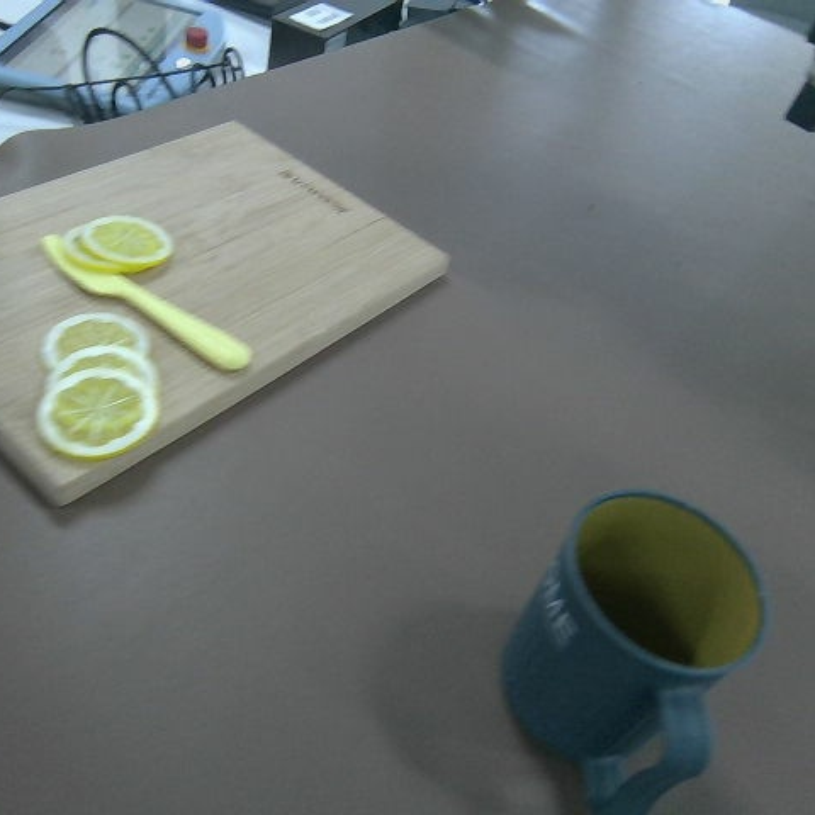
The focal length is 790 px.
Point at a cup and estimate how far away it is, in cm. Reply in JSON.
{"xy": [649, 607], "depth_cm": 35.7}
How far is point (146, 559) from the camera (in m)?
0.381
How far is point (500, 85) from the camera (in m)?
0.967
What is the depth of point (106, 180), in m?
0.608
